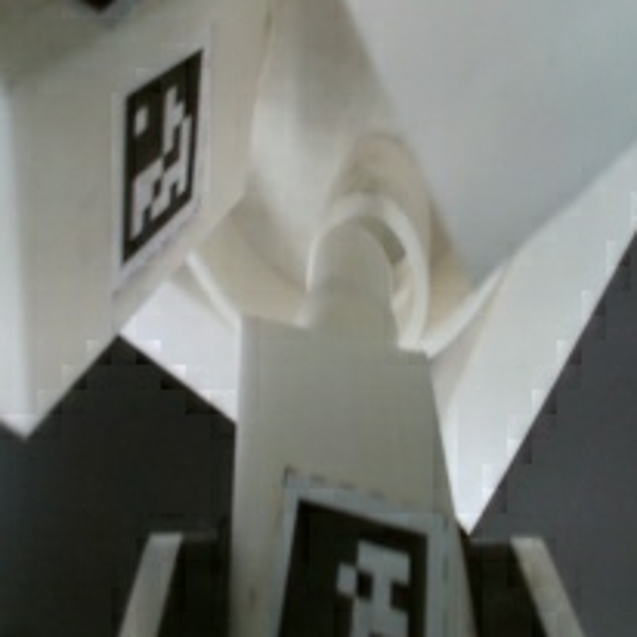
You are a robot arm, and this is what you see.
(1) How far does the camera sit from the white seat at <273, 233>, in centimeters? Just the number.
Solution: 15.2
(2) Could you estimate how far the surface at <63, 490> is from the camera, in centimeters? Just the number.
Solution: 23.6
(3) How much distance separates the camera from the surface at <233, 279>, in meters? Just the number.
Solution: 0.142
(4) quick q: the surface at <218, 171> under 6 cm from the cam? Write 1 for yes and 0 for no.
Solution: 0
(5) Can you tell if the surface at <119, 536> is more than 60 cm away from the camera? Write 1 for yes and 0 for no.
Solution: 0
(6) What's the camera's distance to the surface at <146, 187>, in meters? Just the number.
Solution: 0.091
